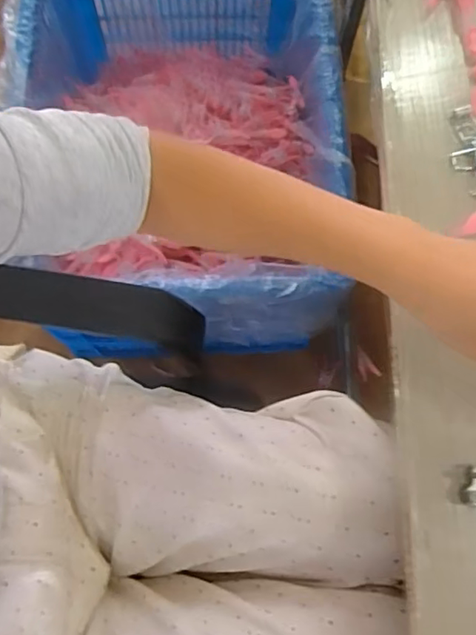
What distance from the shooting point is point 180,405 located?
1.665 ft

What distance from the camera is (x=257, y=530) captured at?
417mm

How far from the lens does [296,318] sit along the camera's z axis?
0.82 meters

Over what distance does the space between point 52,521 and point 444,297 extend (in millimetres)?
319

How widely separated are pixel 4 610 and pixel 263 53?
113.5 cm

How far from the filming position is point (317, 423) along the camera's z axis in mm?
463

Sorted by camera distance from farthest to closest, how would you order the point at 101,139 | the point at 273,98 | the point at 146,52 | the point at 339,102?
the point at 146,52, the point at 273,98, the point at 339,102, the point at 101,139

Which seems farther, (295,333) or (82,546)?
(295,333)

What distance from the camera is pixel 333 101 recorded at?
0.84 meters

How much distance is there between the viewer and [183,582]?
494 millimetres

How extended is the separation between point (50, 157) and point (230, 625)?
0.33m

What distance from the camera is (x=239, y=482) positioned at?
1.397ft

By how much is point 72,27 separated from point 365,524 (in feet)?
3.37

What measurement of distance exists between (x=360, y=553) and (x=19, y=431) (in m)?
0.28

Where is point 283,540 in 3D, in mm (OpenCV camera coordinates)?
(32, 153, 408)

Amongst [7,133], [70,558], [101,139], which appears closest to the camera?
[7,133]

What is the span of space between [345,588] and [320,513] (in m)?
0.06

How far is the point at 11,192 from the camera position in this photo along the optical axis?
0.928ft

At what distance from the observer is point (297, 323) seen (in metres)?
0.82

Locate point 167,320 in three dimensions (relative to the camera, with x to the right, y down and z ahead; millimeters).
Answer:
(-62, 2, 516)

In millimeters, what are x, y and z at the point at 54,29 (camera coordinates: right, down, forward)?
(-322, -504, 993)

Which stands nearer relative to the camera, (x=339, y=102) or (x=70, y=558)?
(x=70, y=558)

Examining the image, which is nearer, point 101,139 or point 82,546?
point 101,139
